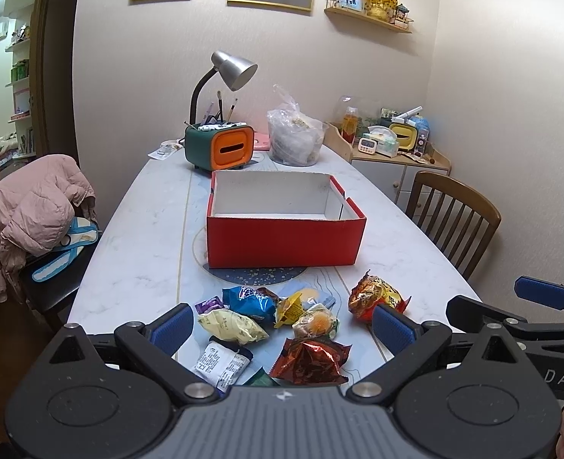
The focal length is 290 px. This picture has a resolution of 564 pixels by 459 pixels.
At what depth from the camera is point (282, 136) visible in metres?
0.97

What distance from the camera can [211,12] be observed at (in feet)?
3.15

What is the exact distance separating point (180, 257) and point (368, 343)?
36.3 centimetres

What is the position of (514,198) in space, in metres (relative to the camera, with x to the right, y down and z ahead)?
(0.967, -0.138, 0.892)

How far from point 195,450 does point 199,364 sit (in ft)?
1.03

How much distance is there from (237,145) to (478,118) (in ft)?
3.62

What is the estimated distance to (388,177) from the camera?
1.21m

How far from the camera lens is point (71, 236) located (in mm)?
931

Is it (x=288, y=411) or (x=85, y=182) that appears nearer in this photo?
(x=288, y=411)

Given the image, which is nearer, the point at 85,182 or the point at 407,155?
the point at 85,182

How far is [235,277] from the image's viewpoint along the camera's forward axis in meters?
0.49

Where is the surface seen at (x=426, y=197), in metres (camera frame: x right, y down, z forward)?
(0.673, -0.152, 1.211)

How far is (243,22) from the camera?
3.346ft

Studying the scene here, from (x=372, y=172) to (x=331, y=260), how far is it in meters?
0.77

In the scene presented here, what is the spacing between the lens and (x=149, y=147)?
1.23m

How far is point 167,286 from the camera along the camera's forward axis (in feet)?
1.47

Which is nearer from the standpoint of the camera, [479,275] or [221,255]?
[221,255]

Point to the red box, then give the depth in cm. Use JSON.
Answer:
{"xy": [286, 243], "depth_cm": 48.9}
